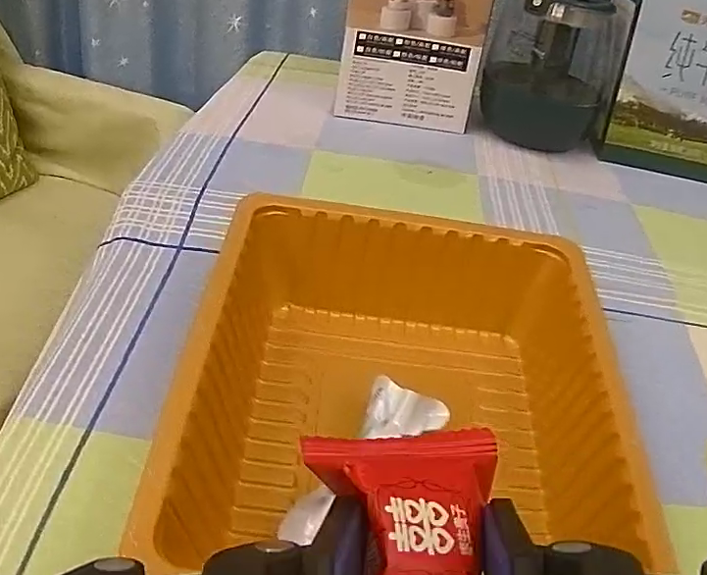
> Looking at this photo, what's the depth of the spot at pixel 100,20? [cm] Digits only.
123.5
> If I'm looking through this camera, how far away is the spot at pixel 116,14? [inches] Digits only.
48.4
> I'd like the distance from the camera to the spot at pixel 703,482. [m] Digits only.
0.381
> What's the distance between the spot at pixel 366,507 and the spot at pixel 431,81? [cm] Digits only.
61.1
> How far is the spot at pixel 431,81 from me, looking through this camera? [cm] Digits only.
69.5
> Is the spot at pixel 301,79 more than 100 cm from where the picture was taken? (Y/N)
N
